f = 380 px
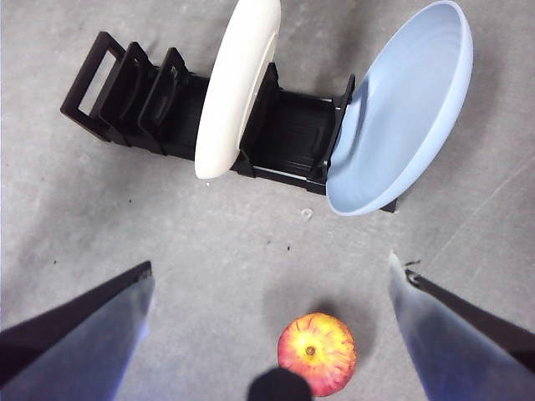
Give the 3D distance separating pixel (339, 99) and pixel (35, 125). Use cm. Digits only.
44.7
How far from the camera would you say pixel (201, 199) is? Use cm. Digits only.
46.2
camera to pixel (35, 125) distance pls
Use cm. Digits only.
56.0
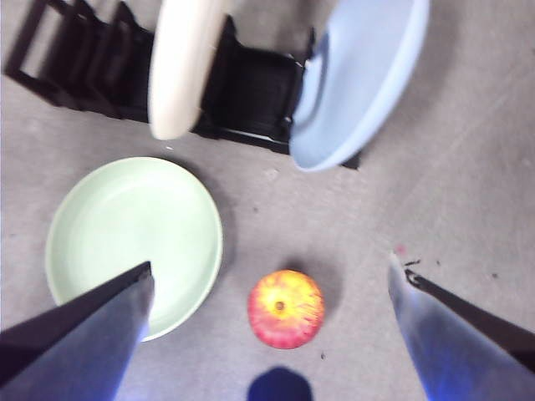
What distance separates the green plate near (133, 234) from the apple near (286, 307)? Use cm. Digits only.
20.7
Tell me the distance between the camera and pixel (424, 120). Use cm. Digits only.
41.1
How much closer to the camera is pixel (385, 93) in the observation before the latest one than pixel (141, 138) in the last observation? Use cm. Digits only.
6.6
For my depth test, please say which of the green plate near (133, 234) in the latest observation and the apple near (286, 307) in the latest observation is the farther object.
green plate
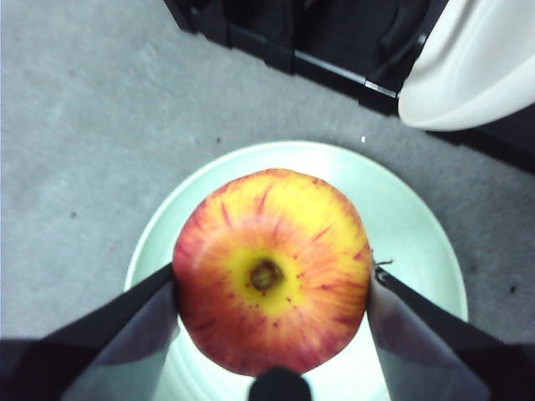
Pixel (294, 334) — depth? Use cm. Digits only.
11.1
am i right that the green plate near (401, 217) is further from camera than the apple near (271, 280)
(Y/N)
Y
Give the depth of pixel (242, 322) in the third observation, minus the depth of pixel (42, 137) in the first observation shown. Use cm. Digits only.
-43.5
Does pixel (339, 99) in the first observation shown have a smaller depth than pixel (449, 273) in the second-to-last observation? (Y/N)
N
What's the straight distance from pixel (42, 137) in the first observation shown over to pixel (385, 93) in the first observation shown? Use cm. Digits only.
47.8
